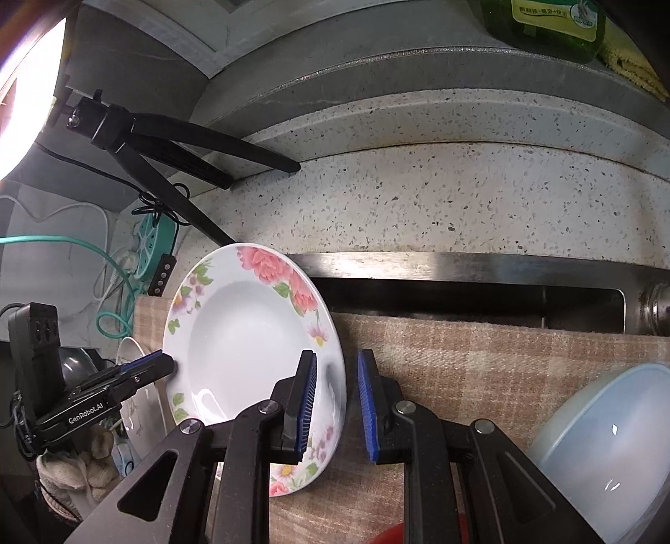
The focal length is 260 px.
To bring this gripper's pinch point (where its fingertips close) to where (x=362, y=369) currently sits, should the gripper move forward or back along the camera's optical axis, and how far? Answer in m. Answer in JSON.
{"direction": "back", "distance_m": 0.025}

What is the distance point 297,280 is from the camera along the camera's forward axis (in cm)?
14.3

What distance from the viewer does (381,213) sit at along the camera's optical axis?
191 millimetres

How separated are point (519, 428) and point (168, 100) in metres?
0.417

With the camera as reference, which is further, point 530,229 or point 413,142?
point 413,142

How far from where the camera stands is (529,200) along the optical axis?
141 millimetres

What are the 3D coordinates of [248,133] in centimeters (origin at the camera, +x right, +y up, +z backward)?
(-8.1, 14.5, -19.9)

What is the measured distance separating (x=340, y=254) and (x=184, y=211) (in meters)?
0.134

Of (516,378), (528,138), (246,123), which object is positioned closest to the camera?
(516,378)

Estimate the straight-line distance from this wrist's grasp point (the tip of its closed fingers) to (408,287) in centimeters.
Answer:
7.5

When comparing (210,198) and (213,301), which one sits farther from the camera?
(210,198)

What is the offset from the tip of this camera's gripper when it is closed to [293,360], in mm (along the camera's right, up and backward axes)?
(-29, -9, -34)

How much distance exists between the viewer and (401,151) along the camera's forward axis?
0.189 metres

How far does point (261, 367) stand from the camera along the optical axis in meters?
0.175

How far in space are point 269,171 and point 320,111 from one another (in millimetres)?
102

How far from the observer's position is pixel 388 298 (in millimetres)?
180

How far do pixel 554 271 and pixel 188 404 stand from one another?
300mm

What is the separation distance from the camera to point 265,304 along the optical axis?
0.173 m

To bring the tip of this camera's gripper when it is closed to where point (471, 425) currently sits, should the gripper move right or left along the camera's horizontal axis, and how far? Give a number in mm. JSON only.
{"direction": "right", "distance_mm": 42}

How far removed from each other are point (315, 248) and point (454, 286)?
4.47 inches

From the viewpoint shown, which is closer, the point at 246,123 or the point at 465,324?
the point at 465,324

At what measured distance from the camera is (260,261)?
6.34 inches

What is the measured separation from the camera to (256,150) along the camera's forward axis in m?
0.193

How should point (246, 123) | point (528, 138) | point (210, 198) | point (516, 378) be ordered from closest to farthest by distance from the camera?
1. point (516, 378)
2. point (528, 138)
3. point (246, 123)
4. point (210, 198)

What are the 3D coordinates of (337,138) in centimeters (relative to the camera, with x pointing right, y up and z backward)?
(0.1, 12.7, -19.0)

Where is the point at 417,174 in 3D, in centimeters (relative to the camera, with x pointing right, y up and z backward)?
(6.4, 9.0, -18.1)

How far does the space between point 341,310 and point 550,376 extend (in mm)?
153
